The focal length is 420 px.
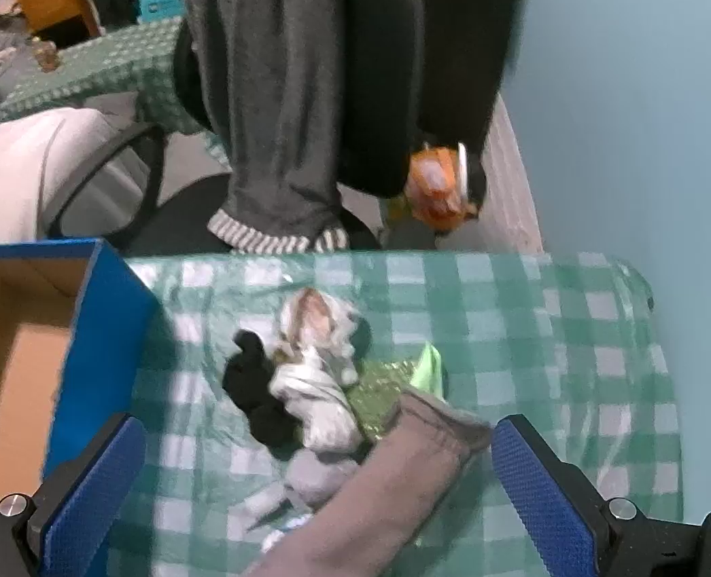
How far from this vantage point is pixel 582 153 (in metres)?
0.579

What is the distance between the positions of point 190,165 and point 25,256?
1.279 meters

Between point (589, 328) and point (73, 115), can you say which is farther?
point (73, 115)

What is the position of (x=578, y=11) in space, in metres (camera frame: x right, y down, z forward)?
(0.371, -0.447, 0.501)

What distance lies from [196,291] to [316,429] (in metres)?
0.205

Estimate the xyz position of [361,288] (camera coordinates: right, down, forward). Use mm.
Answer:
(6, 0, 404)

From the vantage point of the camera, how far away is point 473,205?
119.3 centimetres

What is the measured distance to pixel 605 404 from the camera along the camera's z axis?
340 millimetres

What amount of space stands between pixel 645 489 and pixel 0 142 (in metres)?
1.770

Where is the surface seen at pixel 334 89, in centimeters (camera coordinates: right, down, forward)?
(-2.5, -27.9, 54.3)

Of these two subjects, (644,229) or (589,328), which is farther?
(644,229)

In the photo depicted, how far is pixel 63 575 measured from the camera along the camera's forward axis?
0.054 m

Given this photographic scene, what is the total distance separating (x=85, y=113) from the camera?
1057mm

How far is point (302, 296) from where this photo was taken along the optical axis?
354 millimetres

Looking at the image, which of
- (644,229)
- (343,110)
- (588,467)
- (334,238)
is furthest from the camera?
(334,238)

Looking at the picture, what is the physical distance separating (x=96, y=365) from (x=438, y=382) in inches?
11.23

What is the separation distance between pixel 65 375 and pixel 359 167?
1.619 feet

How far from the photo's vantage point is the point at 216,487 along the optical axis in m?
0.315

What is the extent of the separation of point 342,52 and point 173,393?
0.473 meters

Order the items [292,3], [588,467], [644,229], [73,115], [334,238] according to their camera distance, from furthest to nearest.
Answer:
[73,115] → [334,238] → [292,3] → [644,229] → [588,467]

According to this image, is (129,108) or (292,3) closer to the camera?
(292,3)

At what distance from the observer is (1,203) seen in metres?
0.834

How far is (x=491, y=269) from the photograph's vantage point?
1.351ft
